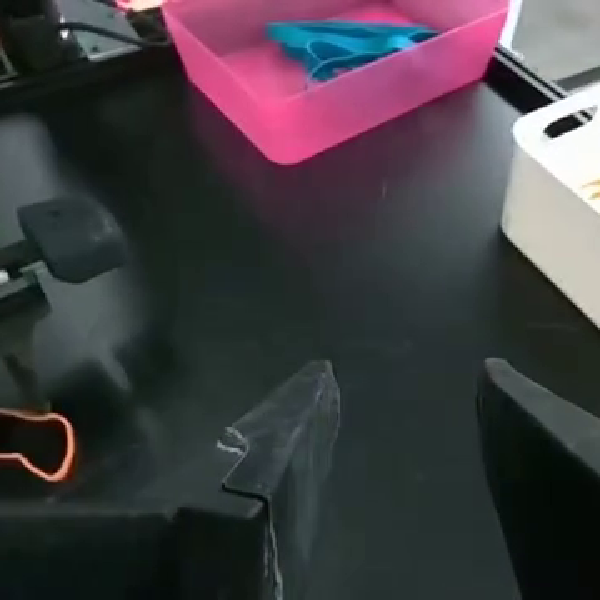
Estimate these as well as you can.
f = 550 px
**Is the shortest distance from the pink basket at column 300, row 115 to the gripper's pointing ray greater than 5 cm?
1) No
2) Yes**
2

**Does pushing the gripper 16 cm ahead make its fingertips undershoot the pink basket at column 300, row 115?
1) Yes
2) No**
1

